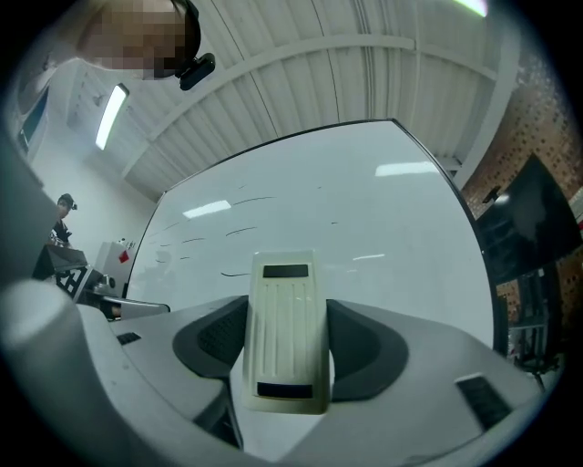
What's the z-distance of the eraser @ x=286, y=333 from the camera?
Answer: 74mm
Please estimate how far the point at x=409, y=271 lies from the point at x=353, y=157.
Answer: 275mm
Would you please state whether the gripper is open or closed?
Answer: The gripper is closed around an object.
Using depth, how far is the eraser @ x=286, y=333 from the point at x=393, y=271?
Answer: 179mm
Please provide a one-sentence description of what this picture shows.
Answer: A gripper holds a cream-white, ridged rectangular object in front of a whiteboard bearing several dark marks, in a room with a ribbed ceiling and bright lights.
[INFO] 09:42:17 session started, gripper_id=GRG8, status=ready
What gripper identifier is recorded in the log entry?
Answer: The recorded gripper identifier is GRG8.
